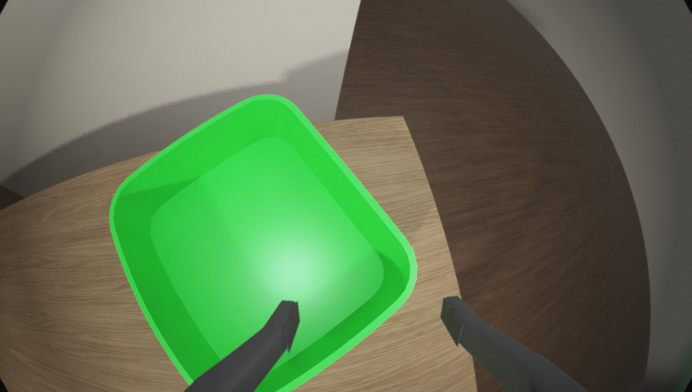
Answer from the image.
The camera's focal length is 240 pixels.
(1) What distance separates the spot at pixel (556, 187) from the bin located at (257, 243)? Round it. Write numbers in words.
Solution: One hundred ninety-two centimetres
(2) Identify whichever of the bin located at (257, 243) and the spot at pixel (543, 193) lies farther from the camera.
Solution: The spot at pixel (543, 193)
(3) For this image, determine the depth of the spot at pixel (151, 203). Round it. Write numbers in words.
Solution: Twenty-four centimetres
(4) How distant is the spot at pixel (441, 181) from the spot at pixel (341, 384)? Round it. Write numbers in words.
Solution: One hundred four centimetres
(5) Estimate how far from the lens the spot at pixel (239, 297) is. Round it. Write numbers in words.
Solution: Twenty-four centimetres
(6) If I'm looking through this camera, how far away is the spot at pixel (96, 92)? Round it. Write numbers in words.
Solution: Thirty-nine centimetres
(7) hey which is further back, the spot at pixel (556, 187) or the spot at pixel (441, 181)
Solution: The spot at pixel (556, 187)
